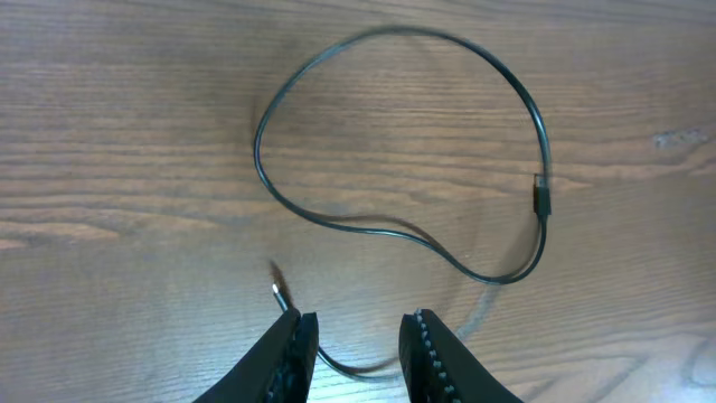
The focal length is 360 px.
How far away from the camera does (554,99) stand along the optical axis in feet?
1.28

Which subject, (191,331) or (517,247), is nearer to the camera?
(191,331)

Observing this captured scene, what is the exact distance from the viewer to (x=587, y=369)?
0.35m

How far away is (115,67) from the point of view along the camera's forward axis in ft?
0.96

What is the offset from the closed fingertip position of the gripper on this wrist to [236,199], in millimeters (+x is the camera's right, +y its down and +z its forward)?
(-102, -35, 205)

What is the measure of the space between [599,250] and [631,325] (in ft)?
0.27

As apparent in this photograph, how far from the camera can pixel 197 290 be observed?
0.932 ft

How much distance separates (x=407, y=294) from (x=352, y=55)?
227 mm

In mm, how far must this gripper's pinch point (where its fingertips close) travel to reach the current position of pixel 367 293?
224

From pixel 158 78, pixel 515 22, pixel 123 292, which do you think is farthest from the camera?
pixel 515 22

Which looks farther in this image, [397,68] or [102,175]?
[397,68]

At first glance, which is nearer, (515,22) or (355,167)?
(355,167)

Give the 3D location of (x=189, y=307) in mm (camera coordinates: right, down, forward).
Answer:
(-133, 82, 281)

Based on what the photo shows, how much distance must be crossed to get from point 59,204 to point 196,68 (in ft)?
0.49

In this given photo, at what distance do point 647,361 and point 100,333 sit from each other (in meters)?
0.50

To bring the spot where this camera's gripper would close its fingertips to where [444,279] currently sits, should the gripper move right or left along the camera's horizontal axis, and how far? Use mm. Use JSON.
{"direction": "right", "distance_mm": 77}

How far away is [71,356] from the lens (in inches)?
10.20

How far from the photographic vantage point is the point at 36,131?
27.4cm

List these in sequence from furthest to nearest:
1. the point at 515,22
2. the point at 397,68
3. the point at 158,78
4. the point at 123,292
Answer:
1. the point at 515,22
2. the point at 397,68
3. the point at 158,78
4. the point at 123,292

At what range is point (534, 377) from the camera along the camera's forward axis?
0.34 metres

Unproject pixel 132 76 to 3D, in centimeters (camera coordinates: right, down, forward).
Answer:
(-18.7, -10.3, 29.5)

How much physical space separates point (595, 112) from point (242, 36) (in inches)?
14.85

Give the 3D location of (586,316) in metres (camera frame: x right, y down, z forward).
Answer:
(0.226, 0.115, 0.361)

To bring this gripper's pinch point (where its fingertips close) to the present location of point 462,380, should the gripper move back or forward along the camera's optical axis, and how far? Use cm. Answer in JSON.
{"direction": "back", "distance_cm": 3.4}

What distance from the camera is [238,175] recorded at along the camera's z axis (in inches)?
11.94

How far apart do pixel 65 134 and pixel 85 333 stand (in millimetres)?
151

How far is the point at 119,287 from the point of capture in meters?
0.27
